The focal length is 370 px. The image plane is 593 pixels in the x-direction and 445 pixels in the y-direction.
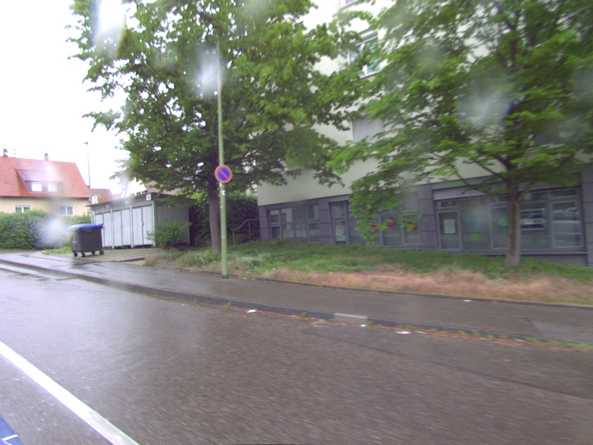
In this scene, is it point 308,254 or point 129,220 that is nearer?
point 308,254

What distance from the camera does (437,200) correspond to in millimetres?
12016

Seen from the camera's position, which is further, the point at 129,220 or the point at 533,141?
the point at 129,220

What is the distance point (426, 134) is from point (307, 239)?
27.1 feet

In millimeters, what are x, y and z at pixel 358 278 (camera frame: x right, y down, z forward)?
(1260, 1127, 7735)

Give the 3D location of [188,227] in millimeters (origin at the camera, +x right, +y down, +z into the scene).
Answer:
(-4430, 197, 14817)

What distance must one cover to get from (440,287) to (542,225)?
227 inches

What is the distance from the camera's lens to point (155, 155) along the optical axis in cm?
1064

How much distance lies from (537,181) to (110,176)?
42.4 ft

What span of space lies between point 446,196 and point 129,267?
1022 centimetres

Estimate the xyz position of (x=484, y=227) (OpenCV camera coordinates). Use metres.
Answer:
(5.66, 0.14, 11.58)

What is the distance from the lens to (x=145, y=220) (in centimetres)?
1555

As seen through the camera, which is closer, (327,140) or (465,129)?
(465,129)

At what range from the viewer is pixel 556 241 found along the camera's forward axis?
34.1 feet

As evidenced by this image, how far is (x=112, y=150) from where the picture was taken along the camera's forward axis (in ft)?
38.2

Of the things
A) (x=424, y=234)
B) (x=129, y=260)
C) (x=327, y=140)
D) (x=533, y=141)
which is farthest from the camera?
(x=129, y=260)

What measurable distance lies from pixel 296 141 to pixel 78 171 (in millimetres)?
49344

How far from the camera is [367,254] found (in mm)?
11629

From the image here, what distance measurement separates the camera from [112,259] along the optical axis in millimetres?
13973

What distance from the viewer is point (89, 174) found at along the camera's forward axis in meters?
21.6

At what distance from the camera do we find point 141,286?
51.1ft

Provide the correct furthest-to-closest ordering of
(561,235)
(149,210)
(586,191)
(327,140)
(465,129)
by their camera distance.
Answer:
(149,210) > (561,235) > (586,191) > (327,140) > (465,129)

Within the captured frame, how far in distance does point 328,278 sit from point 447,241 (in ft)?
19.6
